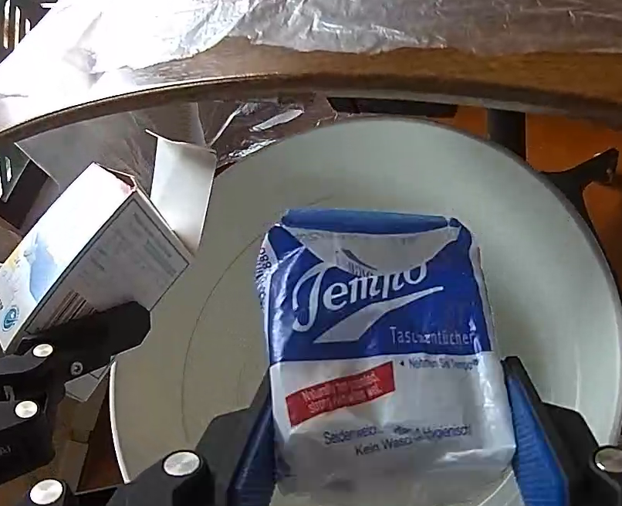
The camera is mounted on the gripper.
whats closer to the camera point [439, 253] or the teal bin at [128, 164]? The camera can't see the teal bin from here.
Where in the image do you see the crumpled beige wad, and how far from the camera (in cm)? I don't see any crumpled beige wad in this image.
